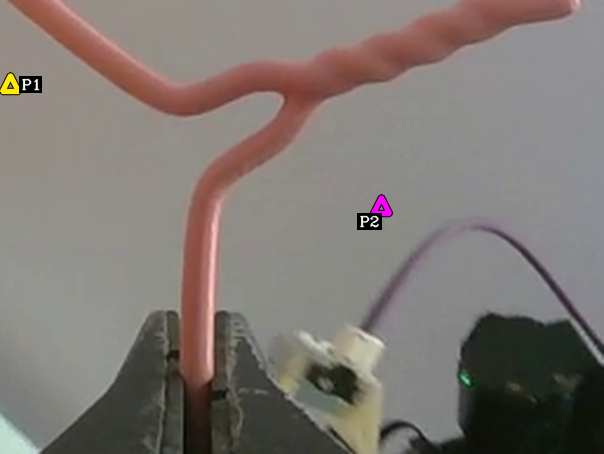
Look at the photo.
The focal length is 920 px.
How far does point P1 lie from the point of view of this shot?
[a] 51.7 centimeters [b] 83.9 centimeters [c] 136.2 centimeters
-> b
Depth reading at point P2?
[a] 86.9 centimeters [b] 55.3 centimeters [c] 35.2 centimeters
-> a
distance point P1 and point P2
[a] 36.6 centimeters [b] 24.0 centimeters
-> a
